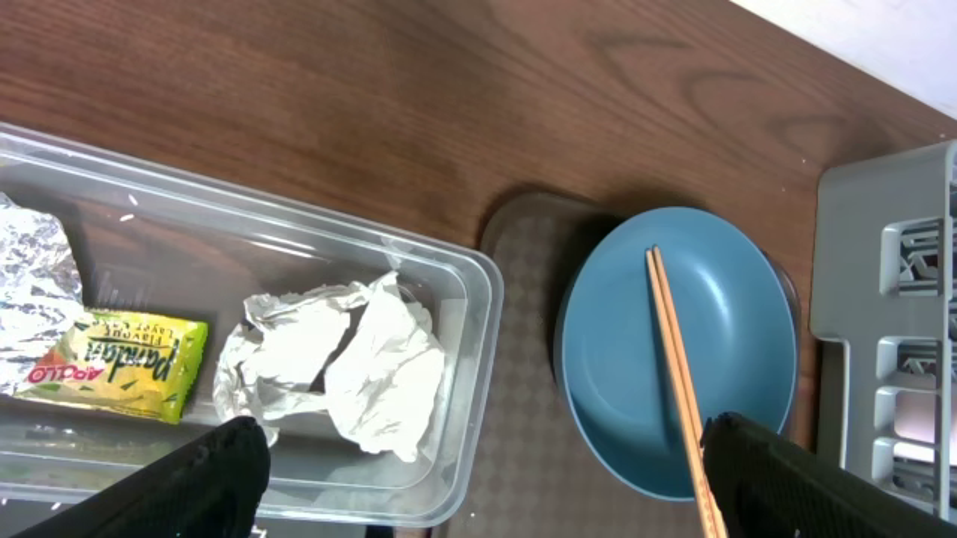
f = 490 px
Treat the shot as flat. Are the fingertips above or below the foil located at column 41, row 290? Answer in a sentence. The fingertips appear below the foil located at column 41, row 290 in the shot.
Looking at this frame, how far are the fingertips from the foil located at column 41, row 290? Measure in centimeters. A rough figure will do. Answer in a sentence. The separation between the fingertips and the foil located at column 41, row 290 measures 27 centimeters.
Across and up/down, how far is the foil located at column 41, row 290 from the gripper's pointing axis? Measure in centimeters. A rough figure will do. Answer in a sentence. The in-plane displacement from the gripper axis to the foil located at column 41, row 290 amounts to 23 centimeters left and 5 centimeters down.
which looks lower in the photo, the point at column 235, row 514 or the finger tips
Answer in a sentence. In the photo, the point at column 235, row 514 appears lower than the finger tips.
